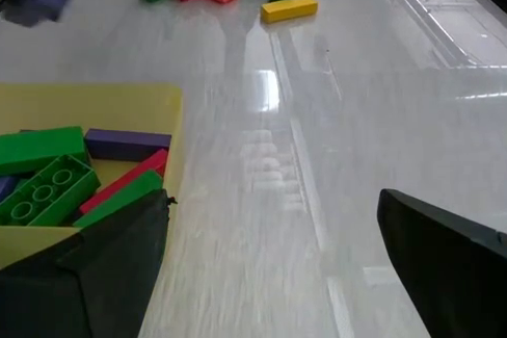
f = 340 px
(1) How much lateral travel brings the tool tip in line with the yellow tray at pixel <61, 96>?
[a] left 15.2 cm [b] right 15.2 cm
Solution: a
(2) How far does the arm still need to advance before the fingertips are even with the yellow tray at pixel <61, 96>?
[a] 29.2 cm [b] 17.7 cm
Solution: b
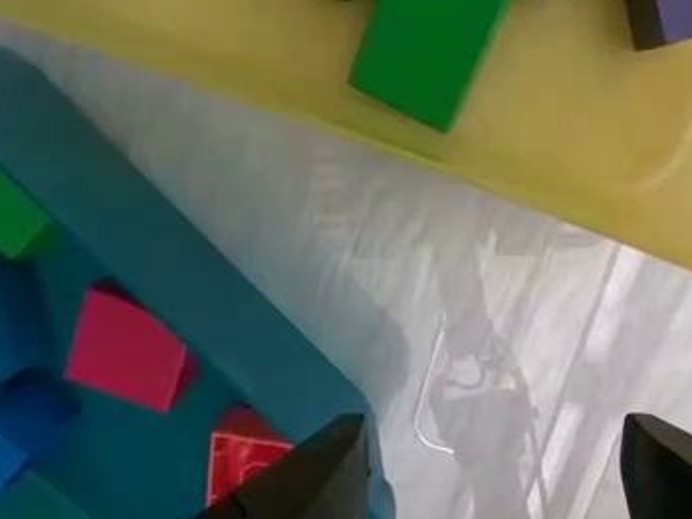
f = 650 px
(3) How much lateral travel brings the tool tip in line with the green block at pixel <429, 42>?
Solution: left 1.1 cm
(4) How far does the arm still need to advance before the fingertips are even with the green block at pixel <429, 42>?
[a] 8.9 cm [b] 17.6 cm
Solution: a
